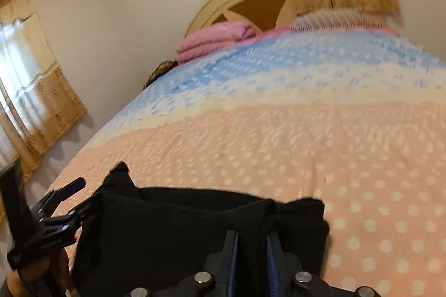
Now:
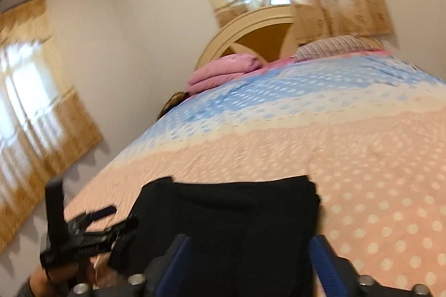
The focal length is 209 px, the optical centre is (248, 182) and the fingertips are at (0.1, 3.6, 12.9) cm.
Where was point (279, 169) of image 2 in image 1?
[274, 165]
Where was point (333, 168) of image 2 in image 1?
[348, 172]
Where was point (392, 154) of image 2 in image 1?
[422, 159]
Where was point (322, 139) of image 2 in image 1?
[329, 125]
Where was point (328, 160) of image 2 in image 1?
[339, 158]
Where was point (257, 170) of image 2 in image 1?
[244, 164]
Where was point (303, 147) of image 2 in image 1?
[304, 135]
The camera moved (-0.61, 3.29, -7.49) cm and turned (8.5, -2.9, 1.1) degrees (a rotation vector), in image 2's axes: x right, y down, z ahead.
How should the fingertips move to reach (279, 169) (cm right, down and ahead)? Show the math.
Match in image 1: (274, 165)
Lens distortion: small
Without the rotation = (274, 165) rotated by (-8.5, 2.9, -1.1) degrees = (285, 195)
Disparity in y = 195 − 169 = 26 px
Pixels from centre = 195 − 182 = 13 px
Depth = (focal length × move down − pixels from centre × move ahead) ÷ disparity = (209 × 3.29 − 13 × (-7.49)) ÷ 26 = (687.61 − (-97.37)) ÷ 26 = 784.98 ÷ 26 = 30.2 cm
Right of the camera = (x − centre x) × depth ÷ focal length = (279 − 248) × 30.2 ÷ 209 = 4.5 cm
Down from the camera = (y − centre y) × depth ÷ focal length = (169 − 182) × 30.2 ÷ 209 = -1.9 cm
From the fingertips = (right, down, depth) − fingertips = (4.5, -1.9, 30.2) − (0.1, 3.6, 12.9) = (4.4, -5.5, 17.3) cm
If I closed now, would that point be between the fingertips? no
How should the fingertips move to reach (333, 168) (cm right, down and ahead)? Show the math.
Match in image 1: (348, 172)
Lens distortion: small
Without the rotation = (348, 172) rotated by (-8.5, 2.9, -1.1) degrees = (362, 201)
Disparity in y = 201 − 168 = 33 px
Pixels from centre = 201 − 182 = 19 px
Depth = (focal length × move down − pixels from centre × move ahead) ÷ disparity = (209 × 3.29 − 19 × (-7.49)) ÷ 33 = (687.61 − (-142.31)) ÷ 33 = 829.92 ÷ 33 = 25.1 cm
Right of the camera ≈ 10.9 cm
Down from the camera ≈ -1.9 cm
From the fingertips = (right, down, depth) − fingertips = (10.9, -1.9, 25.1) − (0.1, 3.6, 12.9) = (10.8, -5.5, 12.2) cm
If I closed now, would that point be between the fingertips? no
